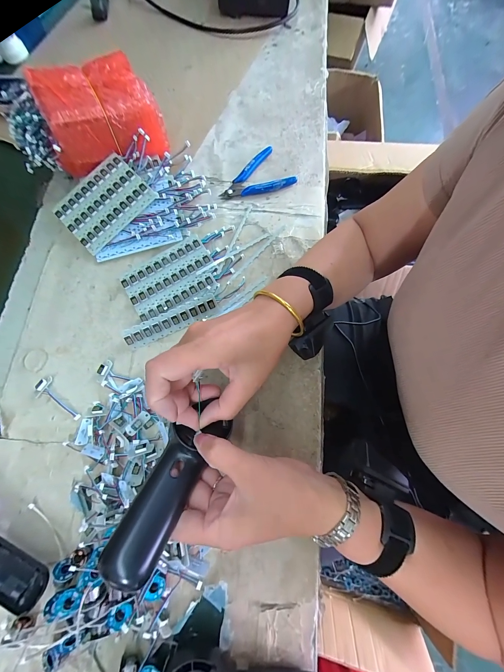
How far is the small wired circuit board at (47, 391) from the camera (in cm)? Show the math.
Edge pixels: (43, 378), (75, 421)
Physical size ≈ 6.6 cm
Size in pixels = √((75 − 43)² + (421 − 378)²) = 54 px
Focal length ≈ 260 px
Depth = focal length × physical size / size in pixels = 260 × 6.6 / 54 = 31.8 cm
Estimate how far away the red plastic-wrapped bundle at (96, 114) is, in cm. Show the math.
Edge pixels: (47, 125), (154, 97)
Physical size ≈ 16.1 cm
Size in pixels = √((154 − 47)² + (125 − 97)²) = 111 px
Depth = focal length × physical size / size in pixels = 260 × 16.1 / 111 = 37.7 cm
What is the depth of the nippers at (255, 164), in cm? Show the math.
Edge pixels: (219, 195), (272, 150)
Physical size ≈ 11.1 cm
Size in pixels = √((272 − 219)² + (195 − 150)²) = 70 px
Depth = focal length × physical size / size in pixels = 260 × 11.1 / 70 = 41.2 cm
